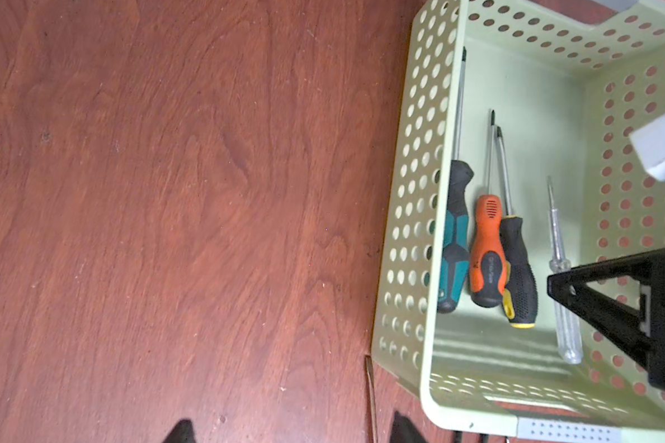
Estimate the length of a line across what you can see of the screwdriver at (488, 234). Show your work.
Real size ≈ 15.0 cm
Edge pixels: (488, 122), (488, 307)
Apparent size = 307 - 122 = 185 px
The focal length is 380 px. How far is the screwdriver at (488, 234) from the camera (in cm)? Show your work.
Distance from the camera = focal length * real size / apparent size = 380 * 15.0 / 185 = 30.8 cm
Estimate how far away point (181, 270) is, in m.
0.260
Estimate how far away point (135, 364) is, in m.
0.247
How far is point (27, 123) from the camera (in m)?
0.246
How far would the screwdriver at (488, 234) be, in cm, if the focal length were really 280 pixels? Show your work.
Distance from the camera = focal length * real size / apparent size = 280 * 15.0 / 185 = 22.7 cm
